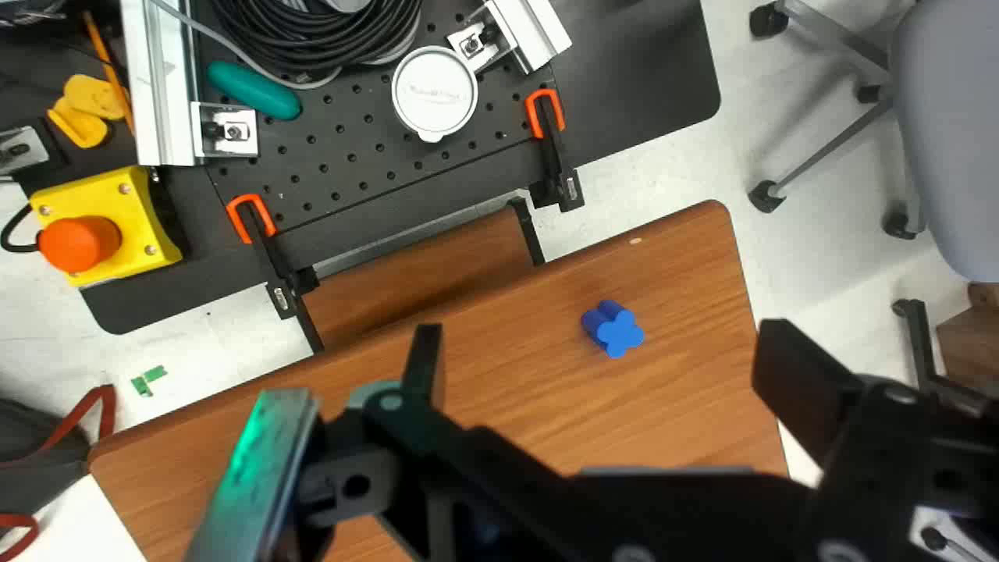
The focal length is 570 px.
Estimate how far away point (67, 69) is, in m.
0.438
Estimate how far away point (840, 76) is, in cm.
136.4
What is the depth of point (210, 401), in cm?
48.7
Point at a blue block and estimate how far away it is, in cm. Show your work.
Location: (616, 329)
Edge pixels: (598, 306), (628, 350)
Apparent span = sqrt((628 - 598)**2 + (350 - 306)**2) = 53 px
Actual span ~ 4.8 cm
Distance from the camera = focal length * actual span / apparent span = 570 * 4.8 / 53 = 51.6 cm
